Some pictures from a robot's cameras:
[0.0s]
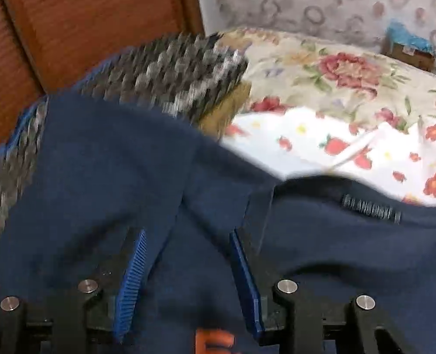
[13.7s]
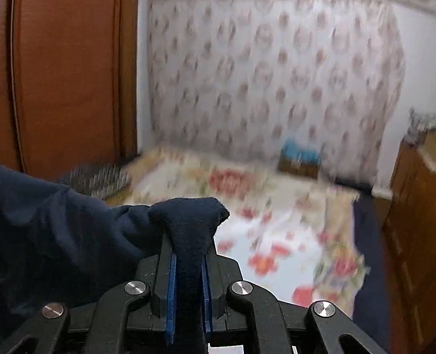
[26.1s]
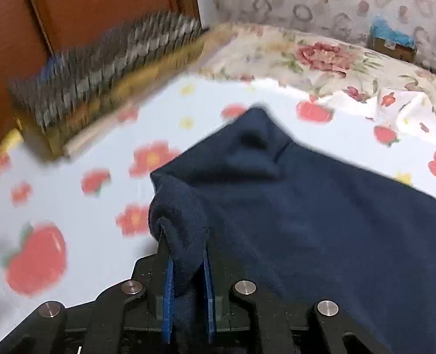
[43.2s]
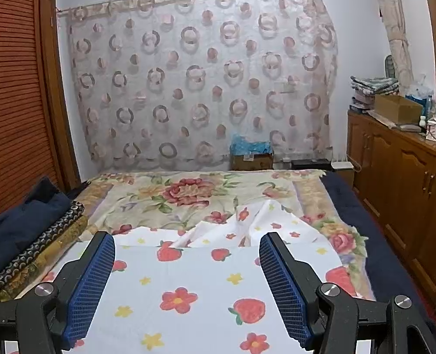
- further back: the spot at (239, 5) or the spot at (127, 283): spot at (239, 5)
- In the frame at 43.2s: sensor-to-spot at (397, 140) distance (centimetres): 148.4
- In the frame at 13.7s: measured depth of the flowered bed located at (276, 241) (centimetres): 94.0
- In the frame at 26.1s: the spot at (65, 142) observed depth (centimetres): 29.3
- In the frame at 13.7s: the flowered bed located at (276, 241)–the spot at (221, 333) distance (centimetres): 91.0
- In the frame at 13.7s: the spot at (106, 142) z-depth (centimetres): 153.4
